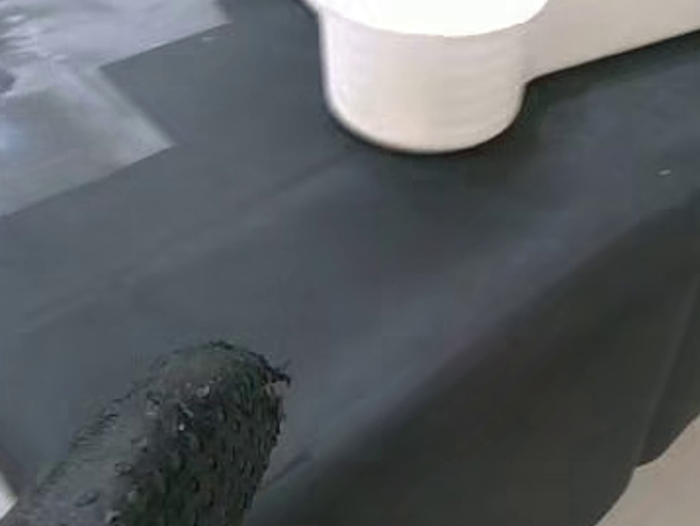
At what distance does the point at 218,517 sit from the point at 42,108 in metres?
0.216

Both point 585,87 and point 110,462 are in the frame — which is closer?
point 110,462

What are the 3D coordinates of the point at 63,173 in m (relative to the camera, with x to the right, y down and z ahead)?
(-0.083, -0.026, 0.246)

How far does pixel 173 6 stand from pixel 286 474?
7.98 inches

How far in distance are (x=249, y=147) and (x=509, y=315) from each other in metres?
0.100

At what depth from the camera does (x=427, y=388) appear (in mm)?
199

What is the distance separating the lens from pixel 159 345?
20.5 cm

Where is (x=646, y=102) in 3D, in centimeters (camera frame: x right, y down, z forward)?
(10.5, -5.7, 27.3)

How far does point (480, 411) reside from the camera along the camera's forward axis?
0.676 ft

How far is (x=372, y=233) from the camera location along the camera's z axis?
23.2 centimetres

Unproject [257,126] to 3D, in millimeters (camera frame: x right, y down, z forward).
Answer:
(-29, -44, 263)

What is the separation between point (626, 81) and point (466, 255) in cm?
10.9

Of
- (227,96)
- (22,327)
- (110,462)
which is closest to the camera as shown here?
(110,462)

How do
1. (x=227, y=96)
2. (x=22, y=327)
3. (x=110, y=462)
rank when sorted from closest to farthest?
(x=110, y=462)
(x=22, y=327)
(x=227, y=96)

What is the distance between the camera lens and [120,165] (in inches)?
9.79

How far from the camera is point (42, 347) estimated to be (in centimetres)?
20.6

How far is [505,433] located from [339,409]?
0.054 m

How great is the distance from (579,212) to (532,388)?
0.188 feet

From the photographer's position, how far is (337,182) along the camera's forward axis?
24.6 centimetres

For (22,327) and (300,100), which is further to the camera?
(300,100)

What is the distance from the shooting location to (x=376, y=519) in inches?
7.55

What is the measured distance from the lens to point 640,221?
23.2 cm
